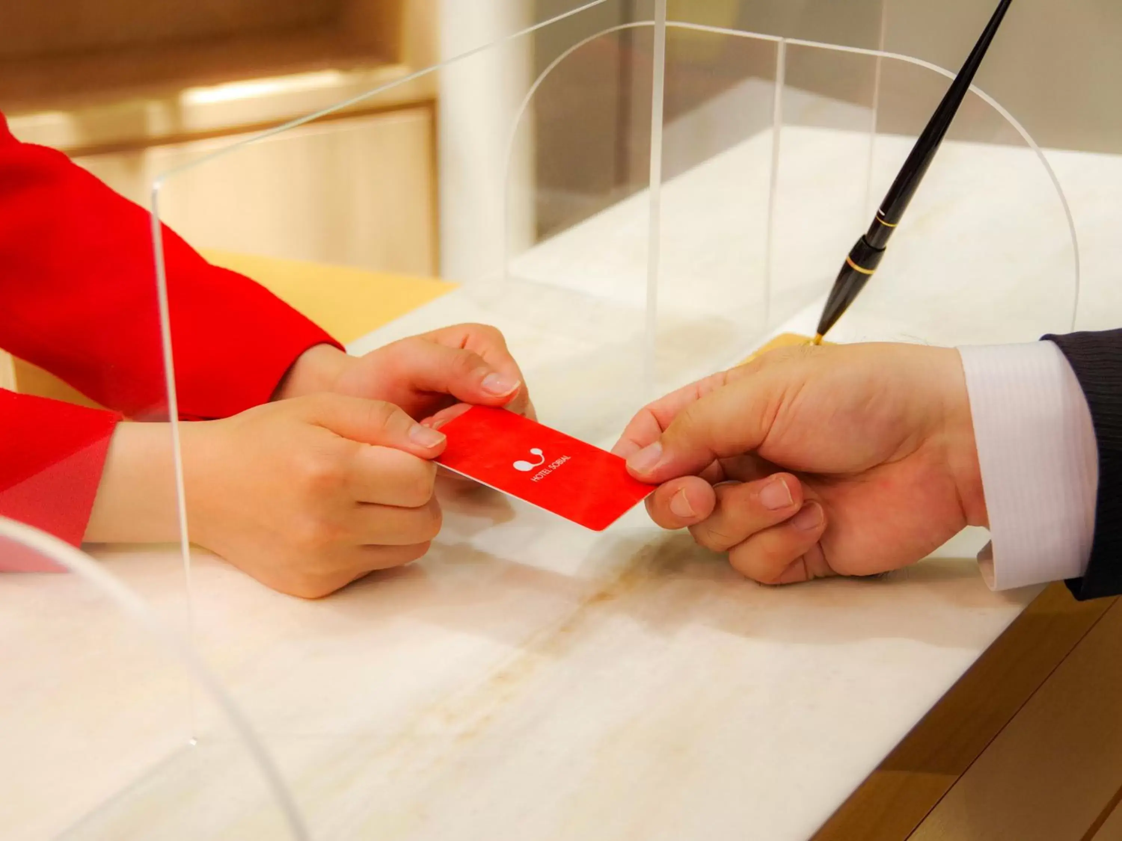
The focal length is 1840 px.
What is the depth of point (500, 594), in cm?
75.8
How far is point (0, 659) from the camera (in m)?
0.62
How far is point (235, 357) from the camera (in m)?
0.81
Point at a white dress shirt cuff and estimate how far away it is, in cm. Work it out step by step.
Pixel: (1032, 463)
Edges: (1019, 344), (1046, 580)
Size in pixels = sqrt((1046 - 1019)^2 + (580 - 344)^2) = 238 px
Real size ≈ 10.0 cm
Depth = focal length * real size / size in pixels = 1840 * 10.0 / 238 = 77.3 cm
